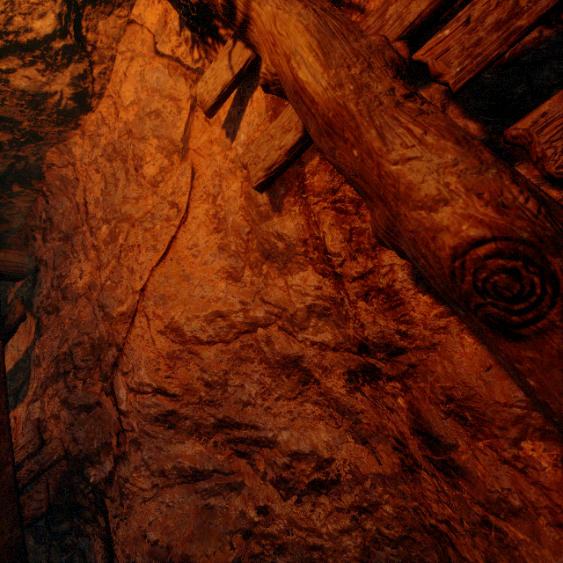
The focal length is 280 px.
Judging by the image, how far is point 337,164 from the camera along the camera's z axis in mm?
968

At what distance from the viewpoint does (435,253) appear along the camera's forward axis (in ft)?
2.21

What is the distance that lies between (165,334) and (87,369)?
1.25m

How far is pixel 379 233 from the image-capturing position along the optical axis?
93 cm

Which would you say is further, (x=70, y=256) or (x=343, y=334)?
(x=70, y=256)

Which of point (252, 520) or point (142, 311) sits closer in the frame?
point (252, 520)

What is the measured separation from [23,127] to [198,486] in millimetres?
3604

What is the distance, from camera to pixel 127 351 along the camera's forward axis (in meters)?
2.21

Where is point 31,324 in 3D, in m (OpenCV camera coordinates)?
(-3.24, 0.55, 3.65)

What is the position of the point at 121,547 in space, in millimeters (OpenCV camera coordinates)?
(-1145, 1909, 2020)

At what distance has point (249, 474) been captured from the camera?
1.82 meters

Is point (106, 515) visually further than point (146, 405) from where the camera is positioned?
Yes

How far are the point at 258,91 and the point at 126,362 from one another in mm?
2146

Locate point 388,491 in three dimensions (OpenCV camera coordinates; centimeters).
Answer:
(50, 98, 131)

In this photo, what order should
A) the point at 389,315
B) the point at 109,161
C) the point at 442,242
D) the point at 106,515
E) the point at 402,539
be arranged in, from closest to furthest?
the point at 442,242, the point at 389,315, the point at 402,539, the point at 106,515, the point at 109,161

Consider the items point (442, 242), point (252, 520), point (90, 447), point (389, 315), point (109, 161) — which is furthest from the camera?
point (109, 161)

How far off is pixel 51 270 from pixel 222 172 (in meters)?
2.66

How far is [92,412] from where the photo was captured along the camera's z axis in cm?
249

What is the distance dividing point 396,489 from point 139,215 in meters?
2.61

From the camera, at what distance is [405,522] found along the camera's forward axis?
126cm

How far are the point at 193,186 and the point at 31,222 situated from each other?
2.77 meters

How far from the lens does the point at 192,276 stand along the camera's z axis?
202 centimetres

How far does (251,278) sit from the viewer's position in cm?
184
